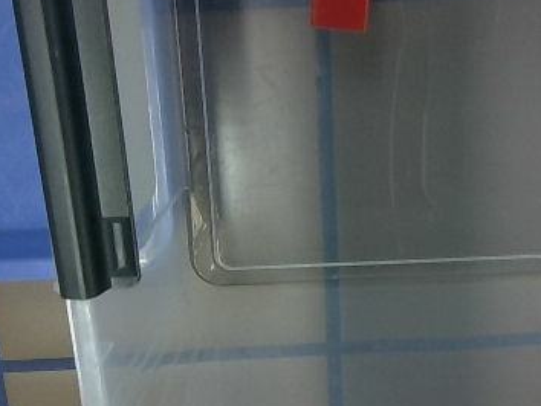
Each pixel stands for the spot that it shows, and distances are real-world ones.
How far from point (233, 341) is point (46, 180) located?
245mm

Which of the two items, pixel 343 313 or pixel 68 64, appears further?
pixel 343 313

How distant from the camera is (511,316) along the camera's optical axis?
477 mm

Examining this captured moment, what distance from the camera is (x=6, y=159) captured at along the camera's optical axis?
1.463 ft

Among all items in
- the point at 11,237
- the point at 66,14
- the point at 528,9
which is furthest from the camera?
the point at 11,237

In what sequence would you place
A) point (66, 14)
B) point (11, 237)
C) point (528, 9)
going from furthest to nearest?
point (11, 237), point (528, 9), point (66, 14)

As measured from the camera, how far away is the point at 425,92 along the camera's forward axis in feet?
1.414

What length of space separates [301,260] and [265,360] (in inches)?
3.10

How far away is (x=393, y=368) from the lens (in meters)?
0.489

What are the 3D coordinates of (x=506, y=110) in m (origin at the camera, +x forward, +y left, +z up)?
(0.434, -0.145, 0.057)

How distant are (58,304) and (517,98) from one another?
32.6cm

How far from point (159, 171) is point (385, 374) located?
21.6 cm

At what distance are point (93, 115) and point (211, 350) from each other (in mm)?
259

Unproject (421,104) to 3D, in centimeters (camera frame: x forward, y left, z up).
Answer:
(43.3, -9.2, 6.1)

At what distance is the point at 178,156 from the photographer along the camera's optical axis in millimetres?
432

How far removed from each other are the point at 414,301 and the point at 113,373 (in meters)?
0.233

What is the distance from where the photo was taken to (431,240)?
18.12 inches

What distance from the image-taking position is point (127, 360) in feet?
1.059

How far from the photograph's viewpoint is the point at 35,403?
1.656ft

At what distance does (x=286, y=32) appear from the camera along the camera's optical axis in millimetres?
421

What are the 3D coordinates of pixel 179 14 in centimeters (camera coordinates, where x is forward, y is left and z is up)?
(41.7, 5.3, 11.1)

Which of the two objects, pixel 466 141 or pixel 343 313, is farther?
pixel 343 313
